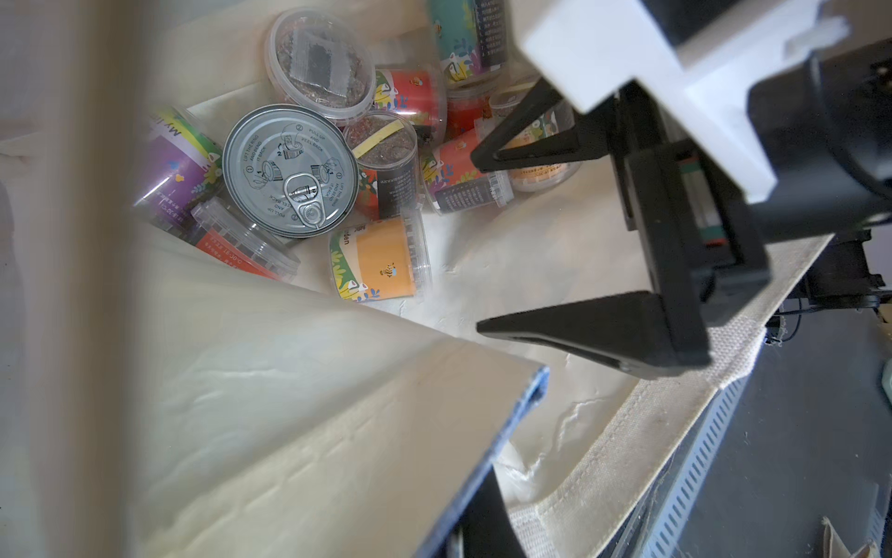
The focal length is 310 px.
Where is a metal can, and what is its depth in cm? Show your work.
Position in the image: (289, 163)
Edge pixels: (235, 201), (344, 142)
Size in pixels = sqrt((344 - 235)^2 + (201 - 142)^2) = 124 px
Real size ≈ 7.4 cm
Distance from the camera = focal length * real size / size in pixels = 310 * 7.4 / 124 = 18.5 cm
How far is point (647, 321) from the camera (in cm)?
9.7
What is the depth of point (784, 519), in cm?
42.3
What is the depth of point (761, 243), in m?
0.086
